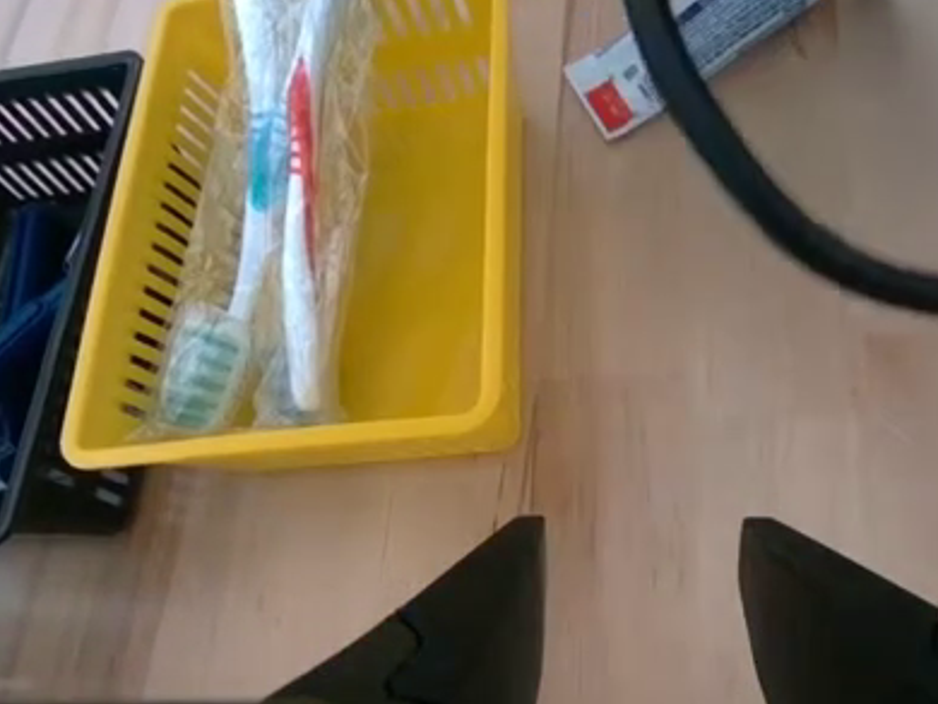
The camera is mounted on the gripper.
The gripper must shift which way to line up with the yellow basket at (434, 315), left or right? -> left
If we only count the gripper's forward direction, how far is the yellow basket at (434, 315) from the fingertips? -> 145 millimetres
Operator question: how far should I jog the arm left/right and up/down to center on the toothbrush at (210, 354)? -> 110 millimetres to the left, 1 millimetre up
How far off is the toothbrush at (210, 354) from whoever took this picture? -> 211 millimetres
